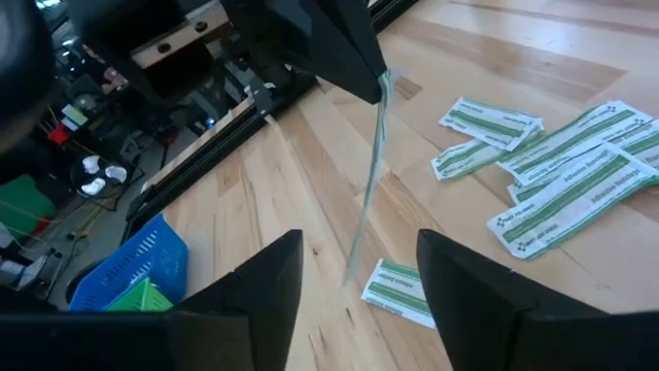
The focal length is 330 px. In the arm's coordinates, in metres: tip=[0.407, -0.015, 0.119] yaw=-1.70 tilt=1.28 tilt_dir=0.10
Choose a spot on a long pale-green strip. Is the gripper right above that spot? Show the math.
Long pale-green strip: at (619, 163)
Spot straight below the gripper: (493, 368)
Offset right in the picture ≈ 0.110 m
Offset up in the picture ≈ 0.087 m
Picture right, in the arm's axes = (cos(yaw), sin(yaw)) = (cos(-1.70), sin(-1.70)) = (-0.129, -0.992)
Picture up, in the arm's axes = (-sin(yaw), cos(yaw)) = (0.992, -0.129)
Move = offset right * picture right + offset up * picture up = 0.110 * (-0.129, -0.992) + 0.087 * (0.992, -0.129) = (0.072, -0.120) m
Target = tip + move = (0.407, -0.015) + (0.072, -0.120) = (0.479, -0.135) m
Length of the move = sqrt(0.072^2 + (-0.120)^2) = 0.140 m
Lined up (within 0.02 m)? 0.140 >= 0.02, so no
